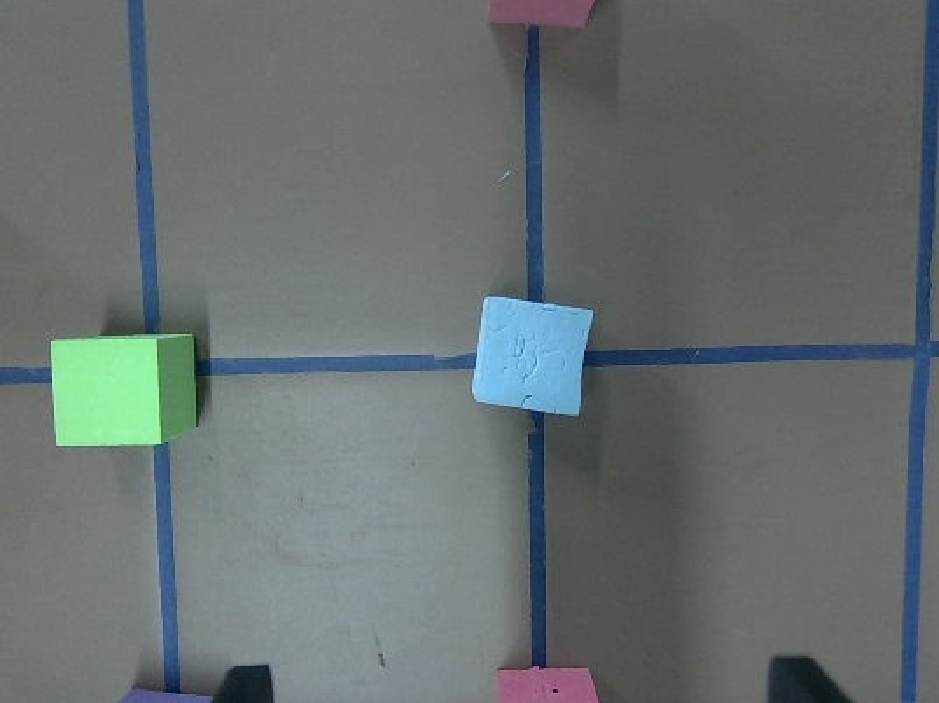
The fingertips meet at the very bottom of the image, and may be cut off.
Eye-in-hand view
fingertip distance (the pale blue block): 30.2cm
